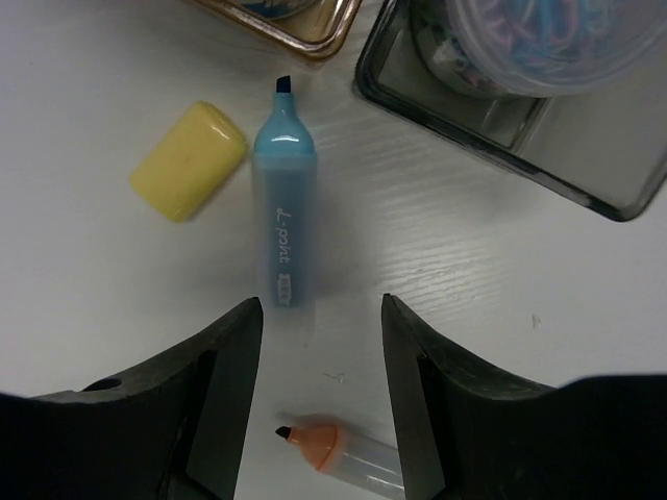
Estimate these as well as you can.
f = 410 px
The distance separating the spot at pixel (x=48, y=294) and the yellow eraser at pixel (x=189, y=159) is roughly 9 cm.
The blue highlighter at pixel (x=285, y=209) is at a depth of 15 cm.
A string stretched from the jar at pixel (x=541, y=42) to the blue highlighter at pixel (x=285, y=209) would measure 9 cm.
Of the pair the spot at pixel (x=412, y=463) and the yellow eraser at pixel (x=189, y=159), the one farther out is the yellow eraser at pixel (x=189, y=159).
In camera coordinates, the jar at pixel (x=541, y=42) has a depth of 9 cm.
